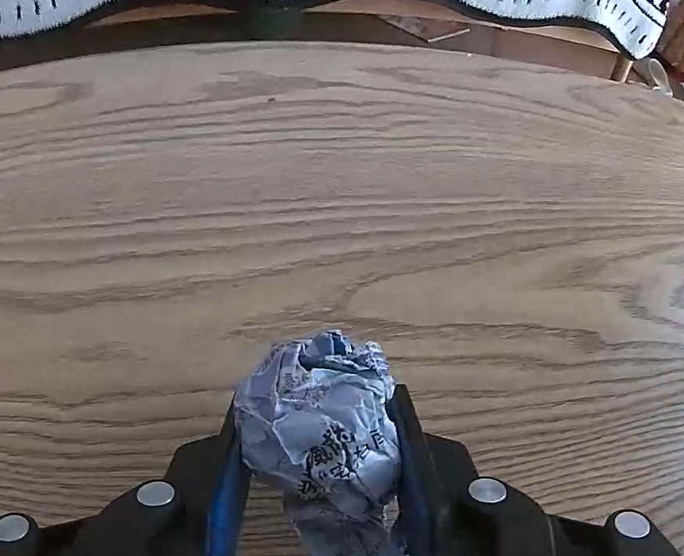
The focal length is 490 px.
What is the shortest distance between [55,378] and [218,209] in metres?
0.09

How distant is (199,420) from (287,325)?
0.04 m

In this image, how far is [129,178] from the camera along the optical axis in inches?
7.65

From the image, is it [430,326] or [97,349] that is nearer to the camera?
[97,349]

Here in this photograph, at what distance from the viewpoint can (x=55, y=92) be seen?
0.753 ft

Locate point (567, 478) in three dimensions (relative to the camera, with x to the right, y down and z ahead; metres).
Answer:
(0.076, 0.066, 0.140)

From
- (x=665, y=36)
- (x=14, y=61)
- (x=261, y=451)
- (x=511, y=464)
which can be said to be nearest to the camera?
(x=261, y=451)

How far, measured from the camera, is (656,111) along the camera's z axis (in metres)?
0.32

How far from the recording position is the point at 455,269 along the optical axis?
7.39 inches

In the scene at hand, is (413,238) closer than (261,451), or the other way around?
(261,451)

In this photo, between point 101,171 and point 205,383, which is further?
point 101,171

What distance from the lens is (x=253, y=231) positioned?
7.28 inches

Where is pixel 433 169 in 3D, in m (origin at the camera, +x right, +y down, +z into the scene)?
(0.043, -0.051, 0.224)

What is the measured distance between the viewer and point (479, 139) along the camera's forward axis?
24.5 centimetres

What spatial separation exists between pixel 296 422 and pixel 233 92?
20.3 cm

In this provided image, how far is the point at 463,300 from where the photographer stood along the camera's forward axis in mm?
179

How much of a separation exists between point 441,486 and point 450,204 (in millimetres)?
150

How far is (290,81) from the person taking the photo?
0.834 ft

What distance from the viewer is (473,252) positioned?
0.19 metres

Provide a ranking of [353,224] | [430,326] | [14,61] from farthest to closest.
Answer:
[14,61], [353,224], [430,326]

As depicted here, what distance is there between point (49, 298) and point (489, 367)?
15.9cm

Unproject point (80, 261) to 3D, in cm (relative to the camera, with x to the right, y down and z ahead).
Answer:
(-9.8, -0.6, 16.5)

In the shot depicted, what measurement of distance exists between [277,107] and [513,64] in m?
0.19
